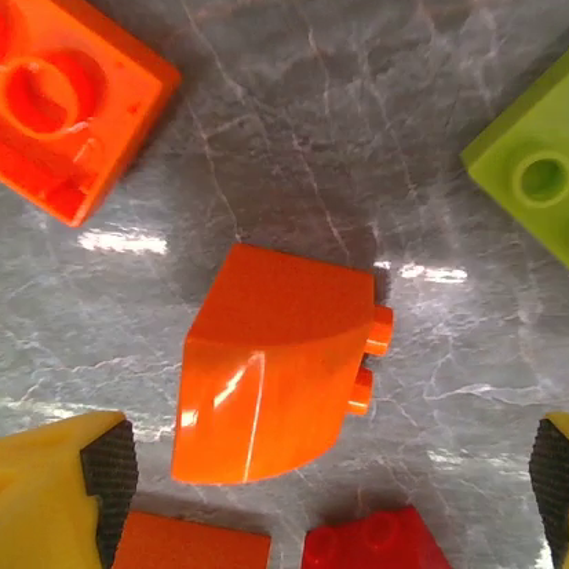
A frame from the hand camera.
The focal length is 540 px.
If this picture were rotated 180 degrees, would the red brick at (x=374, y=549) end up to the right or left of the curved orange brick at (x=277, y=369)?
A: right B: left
B
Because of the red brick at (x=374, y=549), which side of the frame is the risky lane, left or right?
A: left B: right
B
